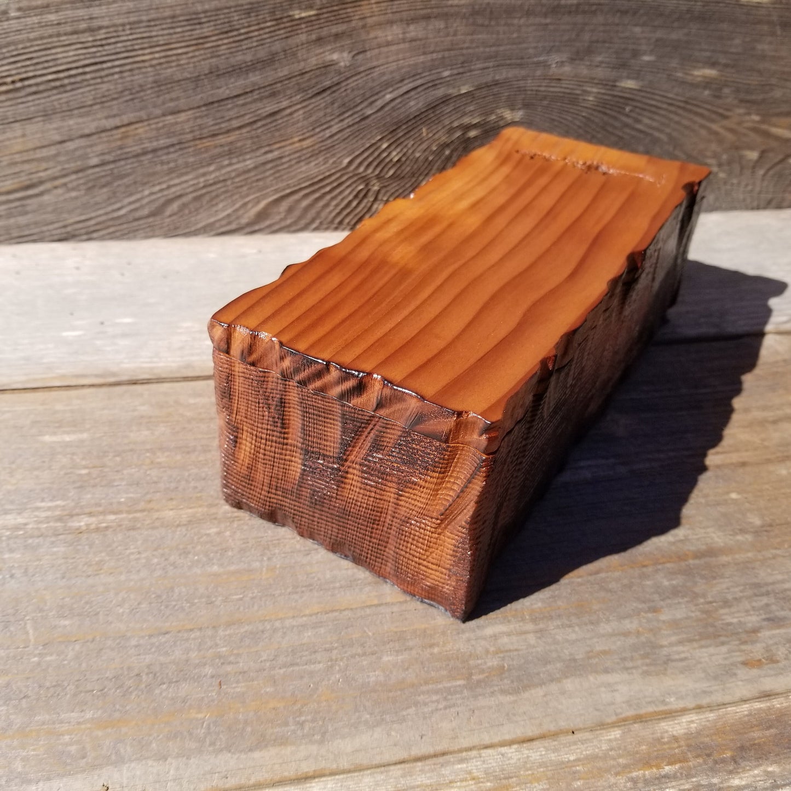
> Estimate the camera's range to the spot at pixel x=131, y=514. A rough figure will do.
Approx. 44 centimetres.
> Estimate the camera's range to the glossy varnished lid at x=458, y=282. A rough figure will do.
Approx. 42 centimetres.
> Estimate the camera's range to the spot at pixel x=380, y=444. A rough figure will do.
Approx. 39 centimetres.
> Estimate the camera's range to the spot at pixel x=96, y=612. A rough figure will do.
Approx. 40 centimetres.
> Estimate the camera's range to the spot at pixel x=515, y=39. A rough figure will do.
Approx. 57 centimetres.
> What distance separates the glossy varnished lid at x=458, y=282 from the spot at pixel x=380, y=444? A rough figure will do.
Approx. 7 centimetres.
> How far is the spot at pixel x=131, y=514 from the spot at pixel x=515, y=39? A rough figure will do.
Approx. 28 centimetres.
